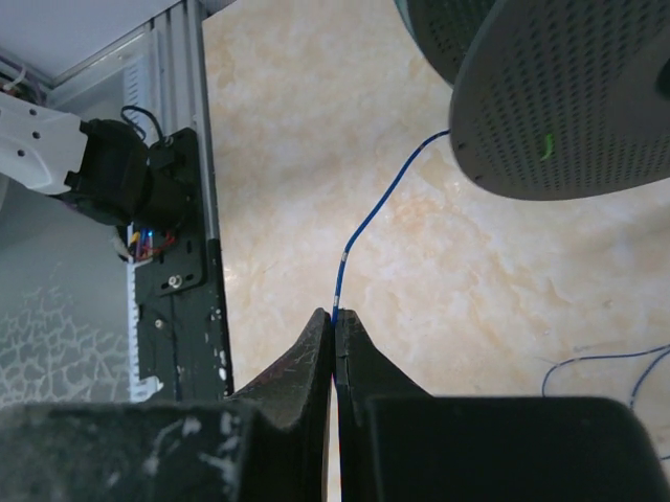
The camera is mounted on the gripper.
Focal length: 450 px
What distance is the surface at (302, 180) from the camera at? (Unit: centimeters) around 47.1 cm
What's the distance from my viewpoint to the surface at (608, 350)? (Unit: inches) around 12.4 in
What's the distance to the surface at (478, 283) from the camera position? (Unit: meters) around 0.367 m
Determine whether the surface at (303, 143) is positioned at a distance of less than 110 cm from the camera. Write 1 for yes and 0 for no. 1
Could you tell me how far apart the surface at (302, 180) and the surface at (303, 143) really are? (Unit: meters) around 0.042 m
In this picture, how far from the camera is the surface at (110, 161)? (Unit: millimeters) around 412 mm
